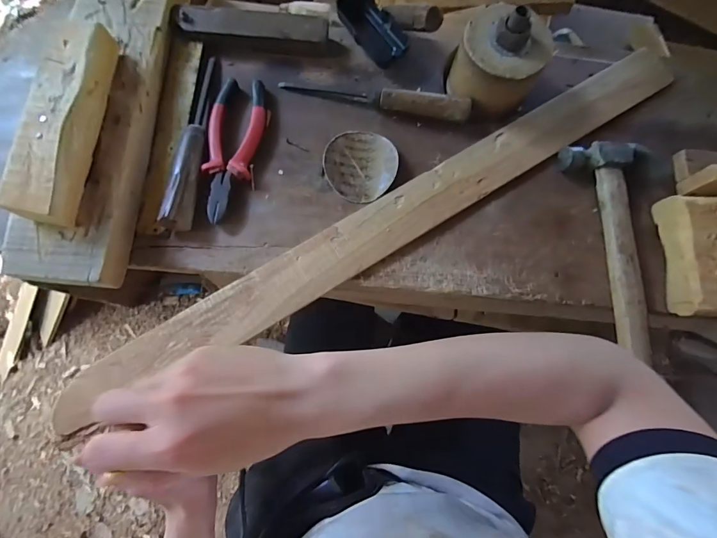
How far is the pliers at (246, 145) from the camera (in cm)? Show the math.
Edges: (264, 87), (209, 221)
Actual size across the line of sight ≈ 17.2 cm
Size in pixels = √((264 - 209)² + (221 - 87)²) = 145 px
Focal length ≈ 370 px
Distance from the camera = focal length × actual size / size in pixels = 370 × 17.2 / 145 = 43.9 cm
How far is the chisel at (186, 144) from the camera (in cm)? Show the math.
Edges: (215, 58), (166, 229)
Actual size across the line of sight ≈ 20.8 cm
Size in pixels = √((215 - 166)² + (229 - 58)²) = 178 px
Distance from the camera = focal length × actual size / size in pixels = 370 × 20.8 / 178 = 43.2 cm
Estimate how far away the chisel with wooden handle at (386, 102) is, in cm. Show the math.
Edges: (278, 83), (470, 114)
Actual size across the line of sight ≈ 23.8 cm
Size in pixels = √((470 - 278)² + (114 - 83)²) = 194 px
Distance from the camera = focal length × actual size / size in pixels = 370 × 23.8 / 194 = 45.4 cm
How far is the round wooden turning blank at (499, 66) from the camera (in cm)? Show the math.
Edges: (531, 9), (474, 107)
Actual size across the line of sight ≈ 13.4 cm
Size in pixels = √((531 - 474)² + (107 - 9)²) = 113 px
Distance from the camera = focal length × actual size / size in pixels = 370 × 13.4 / 113 = 43.9 cm
